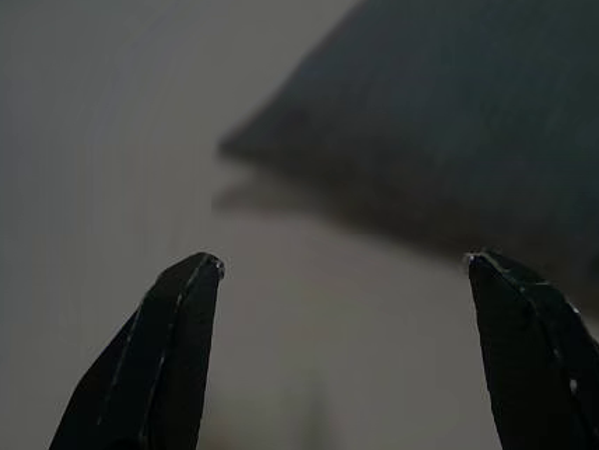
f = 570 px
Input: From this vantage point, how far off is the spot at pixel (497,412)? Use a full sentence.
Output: The scene depth at the spot at pixel (497,412) is 9.6cm.
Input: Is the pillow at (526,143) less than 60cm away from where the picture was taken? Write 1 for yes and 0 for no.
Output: 1
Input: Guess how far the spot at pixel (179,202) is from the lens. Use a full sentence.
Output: In this image, the depth of the spot at pixel (179,202) is roughly 43.0cm.
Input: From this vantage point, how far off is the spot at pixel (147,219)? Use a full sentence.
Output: The spot at pixel (147,219) is at a depth of 42.9cm.
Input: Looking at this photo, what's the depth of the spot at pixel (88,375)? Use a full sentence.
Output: Looking through the camera, the spot at pixel (88,375) is about 7.7cm away.
